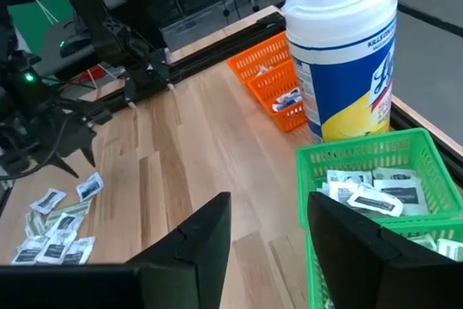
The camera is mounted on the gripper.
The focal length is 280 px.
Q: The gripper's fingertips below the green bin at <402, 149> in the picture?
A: Yes.
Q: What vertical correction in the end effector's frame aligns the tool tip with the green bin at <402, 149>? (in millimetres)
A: In gripper coordinates, the vertical correction needed to align with the green bin at <402, 149> is 58 mm down.
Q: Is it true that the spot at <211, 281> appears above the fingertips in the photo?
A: No.
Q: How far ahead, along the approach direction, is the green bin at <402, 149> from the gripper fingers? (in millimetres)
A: It's 223 mm.
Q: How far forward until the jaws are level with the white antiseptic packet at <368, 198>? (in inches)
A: It's 6.6 in.
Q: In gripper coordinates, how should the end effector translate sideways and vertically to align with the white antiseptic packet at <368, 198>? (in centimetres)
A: Move the gripper 12.0 cm right and 9.4 cm down.
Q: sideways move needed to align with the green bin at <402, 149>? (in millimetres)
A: Close to 179 mm right.
